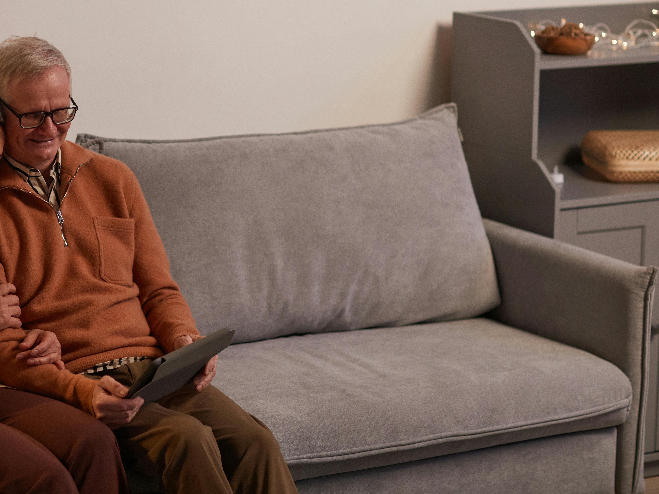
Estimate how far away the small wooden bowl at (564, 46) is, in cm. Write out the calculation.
Opposite edges: (535, 42), (594, 43)
True span ≈ 13.7 cm
Span in pixels = √((594 − 535)² + (43 − 42)²) = 59 px
Focal length ≈ 2420 px
Distance from the camera = focal length × true span / span in pixels = 2420 × 13.7 / 59 = 561.9 cm
